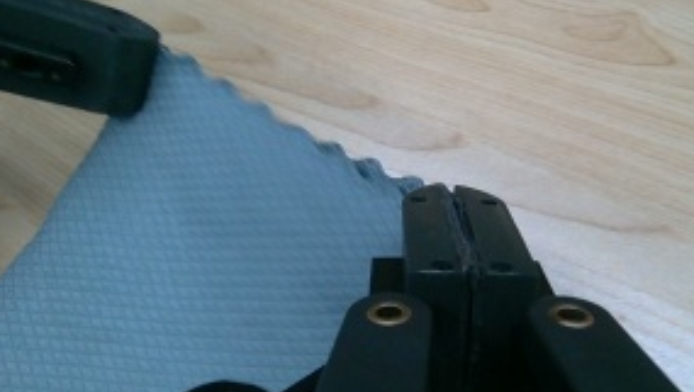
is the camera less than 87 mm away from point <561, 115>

no

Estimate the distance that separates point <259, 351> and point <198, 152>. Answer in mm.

49 mm

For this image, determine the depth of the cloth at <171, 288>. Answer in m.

0.125 m

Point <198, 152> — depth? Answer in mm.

128 mm

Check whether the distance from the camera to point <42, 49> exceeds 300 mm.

no

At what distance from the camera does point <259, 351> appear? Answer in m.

0.110 m

